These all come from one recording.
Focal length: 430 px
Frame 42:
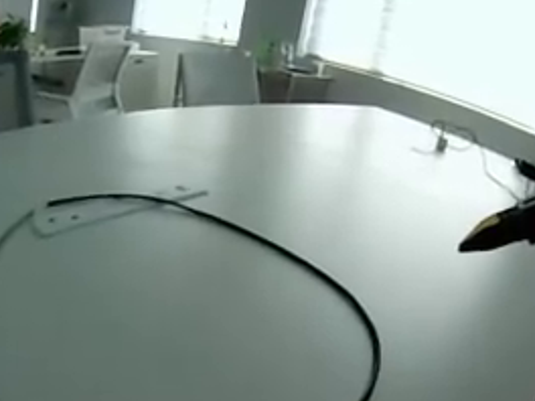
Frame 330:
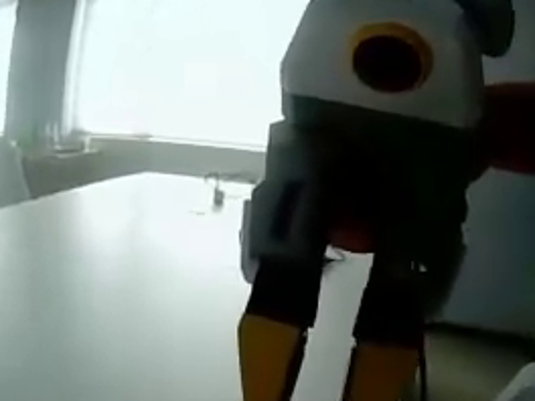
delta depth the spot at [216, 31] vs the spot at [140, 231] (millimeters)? 1408mm
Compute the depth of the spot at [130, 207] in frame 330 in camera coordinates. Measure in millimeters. 1370mm
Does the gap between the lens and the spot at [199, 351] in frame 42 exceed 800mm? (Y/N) N
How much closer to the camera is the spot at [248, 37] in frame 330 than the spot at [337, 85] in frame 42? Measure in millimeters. 454mm
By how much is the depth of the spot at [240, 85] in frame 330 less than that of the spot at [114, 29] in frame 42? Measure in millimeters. 886mm
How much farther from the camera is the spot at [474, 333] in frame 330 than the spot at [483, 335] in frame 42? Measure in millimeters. 1834mm
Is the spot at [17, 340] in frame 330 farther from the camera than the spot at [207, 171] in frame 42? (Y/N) N
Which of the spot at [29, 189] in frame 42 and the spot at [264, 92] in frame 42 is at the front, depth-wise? The spot at [29, 189] in frame 42
